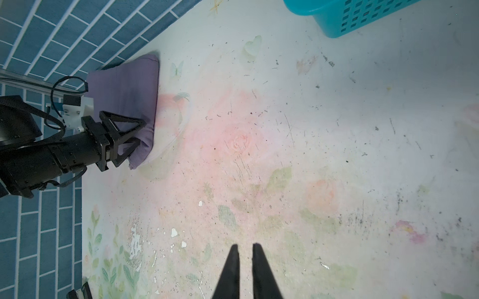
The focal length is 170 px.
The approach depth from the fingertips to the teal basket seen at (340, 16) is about 16.3 centimeters.
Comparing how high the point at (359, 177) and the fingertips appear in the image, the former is higher.
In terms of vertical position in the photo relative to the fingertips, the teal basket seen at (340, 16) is further up.
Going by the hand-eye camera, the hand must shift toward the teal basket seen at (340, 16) up.
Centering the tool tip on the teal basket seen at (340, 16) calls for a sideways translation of 10.7 centimeters to the right.
